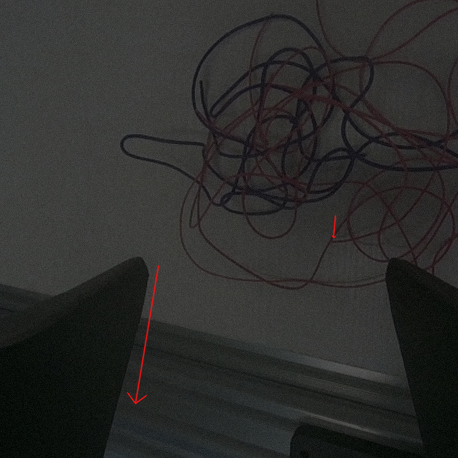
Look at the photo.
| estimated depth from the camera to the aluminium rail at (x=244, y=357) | 0.293 metres |
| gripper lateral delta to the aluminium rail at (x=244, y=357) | Left 0.017 metres |
